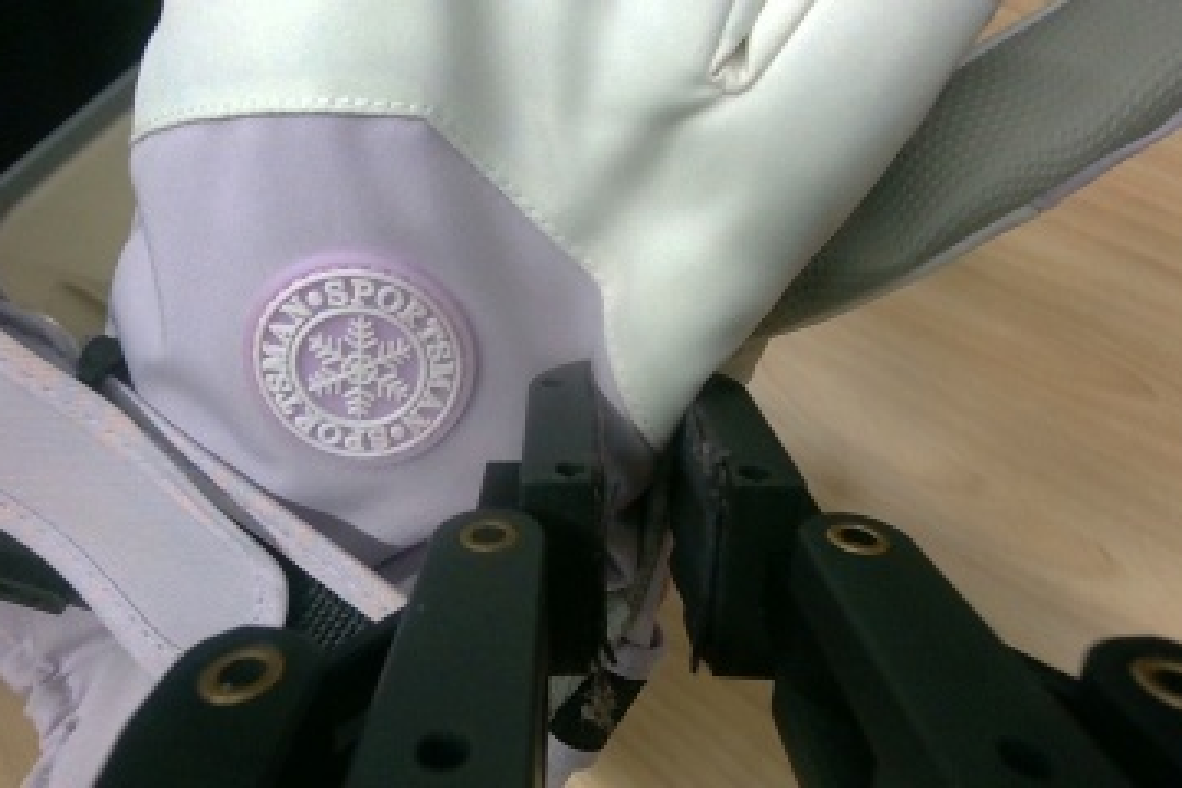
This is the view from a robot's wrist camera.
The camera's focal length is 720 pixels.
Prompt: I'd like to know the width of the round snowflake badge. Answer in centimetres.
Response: 3 centimetres

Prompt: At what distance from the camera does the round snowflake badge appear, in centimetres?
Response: 9 centimetres

